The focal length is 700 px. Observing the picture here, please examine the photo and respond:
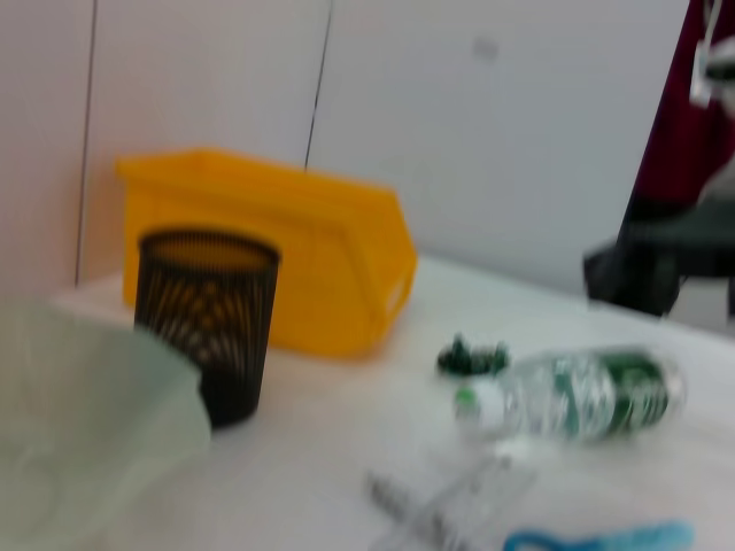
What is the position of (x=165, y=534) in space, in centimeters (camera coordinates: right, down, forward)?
(-8.8, 11.7, 32.1)

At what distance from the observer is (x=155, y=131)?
615 millimetres

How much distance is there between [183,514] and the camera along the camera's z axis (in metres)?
0.336

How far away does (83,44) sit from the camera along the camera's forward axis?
1.682ft

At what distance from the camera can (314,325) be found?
0.516m

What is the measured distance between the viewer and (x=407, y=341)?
596 mm

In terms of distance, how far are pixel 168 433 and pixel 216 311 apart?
73 millimetres

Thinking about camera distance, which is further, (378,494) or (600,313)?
(600,313)

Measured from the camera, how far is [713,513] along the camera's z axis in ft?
1.376

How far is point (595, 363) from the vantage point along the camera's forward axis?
1.529 feet

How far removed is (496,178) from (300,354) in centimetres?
42.3

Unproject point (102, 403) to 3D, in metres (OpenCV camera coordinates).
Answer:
(-0.137, 0.067, 0.375)

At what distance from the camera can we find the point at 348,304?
19.68 inches

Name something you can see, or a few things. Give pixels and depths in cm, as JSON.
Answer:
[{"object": "bottle", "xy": [579, 397], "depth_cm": 44.0}]

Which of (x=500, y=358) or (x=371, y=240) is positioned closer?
(x=500, y=358)

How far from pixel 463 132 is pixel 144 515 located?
639 mm

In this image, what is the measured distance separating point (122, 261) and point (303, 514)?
353 millimetres

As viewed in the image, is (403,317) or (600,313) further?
(600,313)
